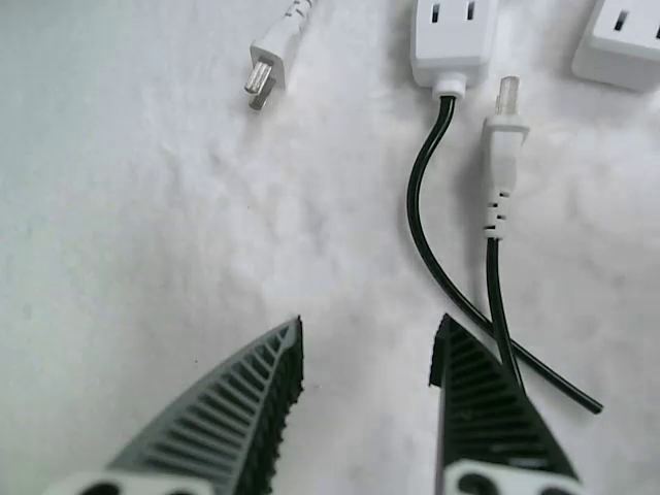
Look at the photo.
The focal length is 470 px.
Q1. Please tell me the depth of the surface at <215, 226> as seen from the camera.
A1. 0.169 m

Q2. If I'm looking through this camera, how far away is the surface at <522, 178>?
A2. 0.144 m

Q3. Next, the distance between the surface at <540, 248> and the surface at <522, 178>.
A3. 0.022 m

Q4. distance camera the surface at <69, 385>
A4. 0.175 m

Q5. What's farther from the viewpoint: the surface at <133, 142> or the surface at <446, 36>?
A5. the surface at <133, 142>

